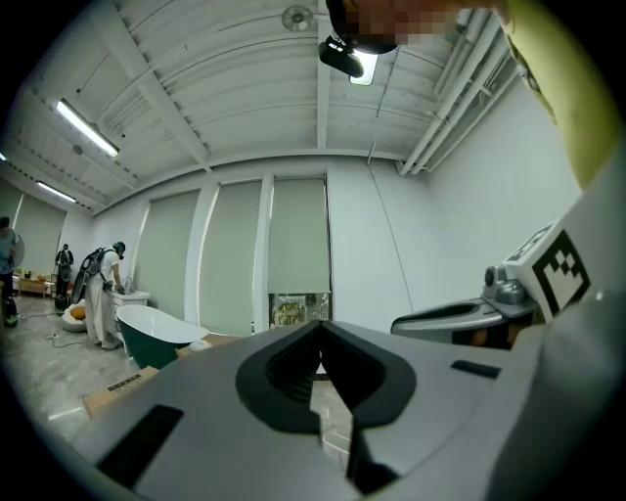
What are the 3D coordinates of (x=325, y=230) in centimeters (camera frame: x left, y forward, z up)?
(-12.1, 176.8, 23.5)

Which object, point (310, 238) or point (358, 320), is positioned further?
point (310, 238)

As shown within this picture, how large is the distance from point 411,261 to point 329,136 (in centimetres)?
186.0

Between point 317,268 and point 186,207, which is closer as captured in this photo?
point 317,268

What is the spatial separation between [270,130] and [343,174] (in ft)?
3.579

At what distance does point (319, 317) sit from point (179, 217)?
2517 mm

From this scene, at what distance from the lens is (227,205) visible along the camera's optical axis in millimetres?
1788

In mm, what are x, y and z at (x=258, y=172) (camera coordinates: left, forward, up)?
(774, 1819, 1059)

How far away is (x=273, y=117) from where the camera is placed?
4.355 feet

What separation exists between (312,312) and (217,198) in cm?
203.1

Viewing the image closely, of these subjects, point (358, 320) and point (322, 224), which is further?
point (322, 224)

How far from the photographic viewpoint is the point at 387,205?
5.587ft

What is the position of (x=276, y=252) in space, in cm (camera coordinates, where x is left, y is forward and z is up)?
(45.7, 170.1, -3.7)

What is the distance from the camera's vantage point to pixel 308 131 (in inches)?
61.12

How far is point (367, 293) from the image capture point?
1.479m

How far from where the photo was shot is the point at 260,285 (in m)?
1.474

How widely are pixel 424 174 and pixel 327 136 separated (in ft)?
5.185

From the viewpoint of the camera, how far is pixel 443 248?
62.70 inches

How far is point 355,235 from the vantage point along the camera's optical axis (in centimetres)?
161.4

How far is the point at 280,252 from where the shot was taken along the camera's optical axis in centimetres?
170.2

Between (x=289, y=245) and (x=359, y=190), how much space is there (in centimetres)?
111.1
